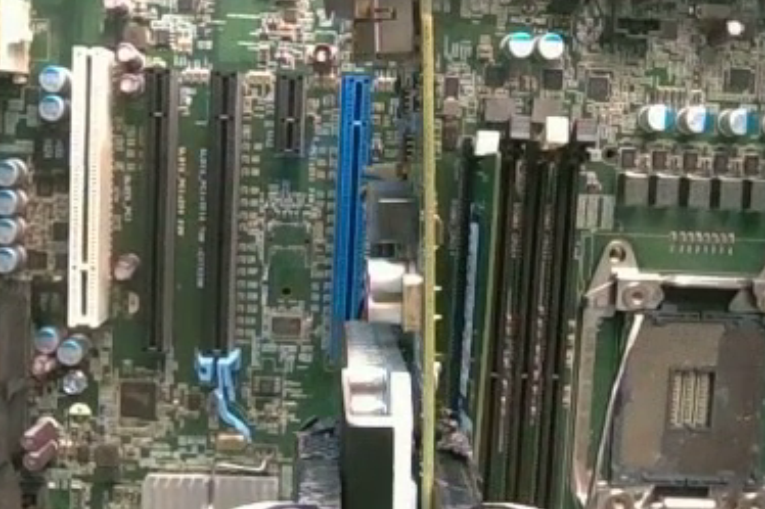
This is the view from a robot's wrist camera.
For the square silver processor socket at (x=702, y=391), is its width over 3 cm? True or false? true
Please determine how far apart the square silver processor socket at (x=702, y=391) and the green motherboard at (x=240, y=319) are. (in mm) about 154 mm
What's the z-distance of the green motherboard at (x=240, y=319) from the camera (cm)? about 26 cm
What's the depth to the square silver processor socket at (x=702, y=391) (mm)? about 265 mm
